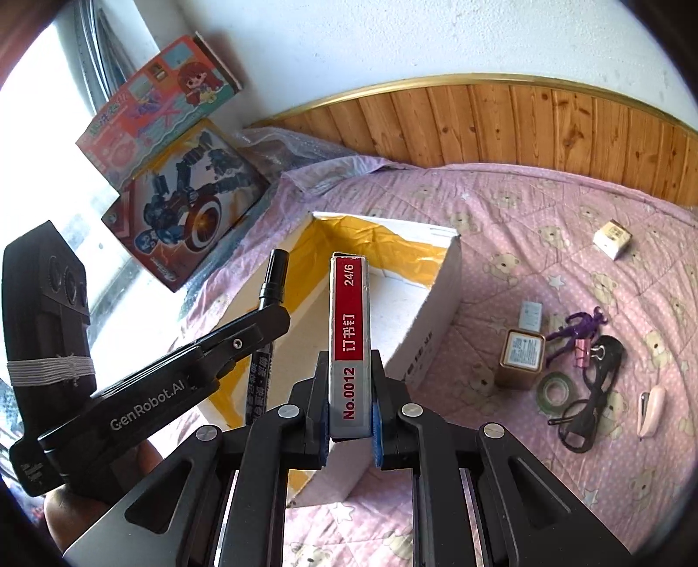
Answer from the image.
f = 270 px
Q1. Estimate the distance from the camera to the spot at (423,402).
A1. approx. 28.1 cm

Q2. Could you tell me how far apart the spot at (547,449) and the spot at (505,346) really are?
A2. approx. 13.0 cm

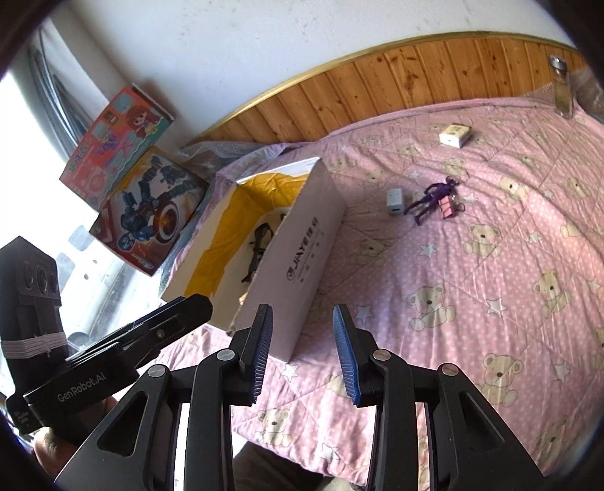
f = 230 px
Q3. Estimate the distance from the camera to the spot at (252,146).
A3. approx. 80.9 cm

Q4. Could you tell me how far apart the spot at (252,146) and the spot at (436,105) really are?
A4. approx. 65.4 cm

